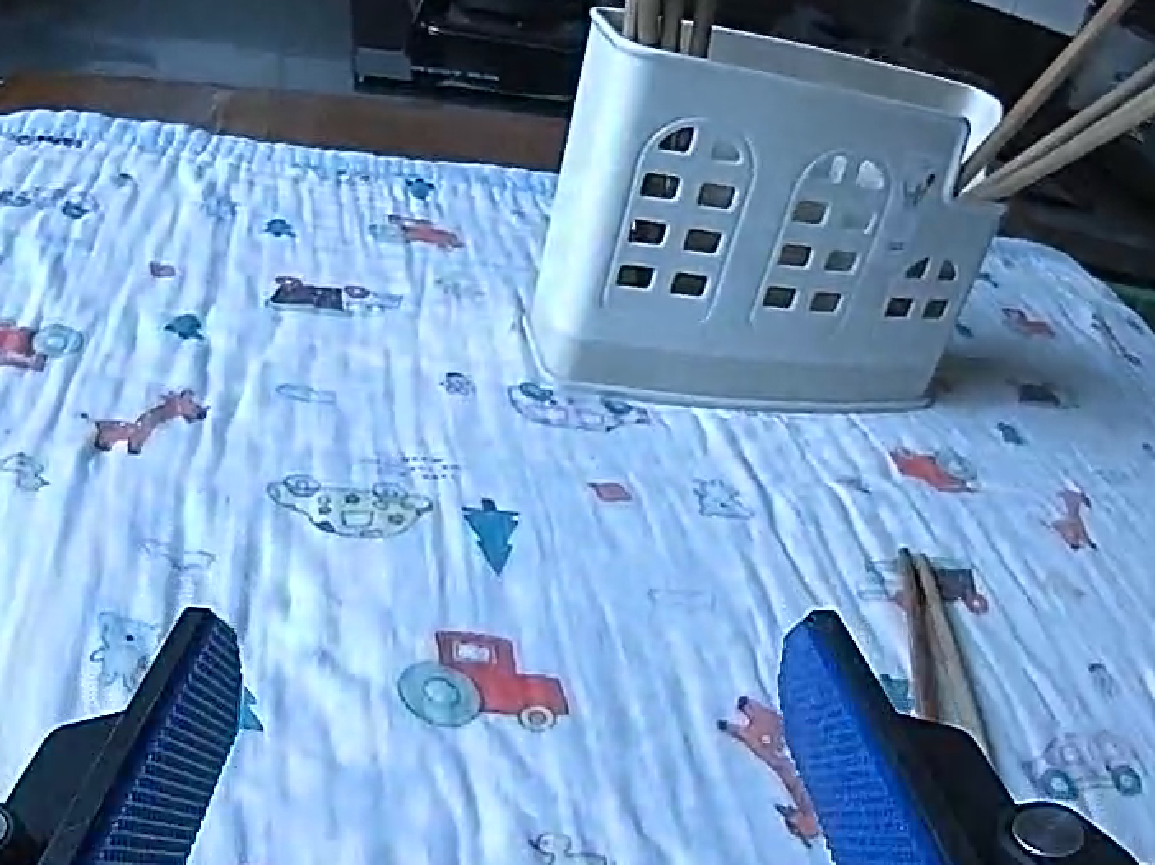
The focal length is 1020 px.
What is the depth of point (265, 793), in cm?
22.7
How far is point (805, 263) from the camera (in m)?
0.39
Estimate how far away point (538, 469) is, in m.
0.36
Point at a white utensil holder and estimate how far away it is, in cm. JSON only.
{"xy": [765, 229], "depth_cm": 38.0}
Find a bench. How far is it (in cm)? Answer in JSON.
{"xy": [338, 459], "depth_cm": 34.1}
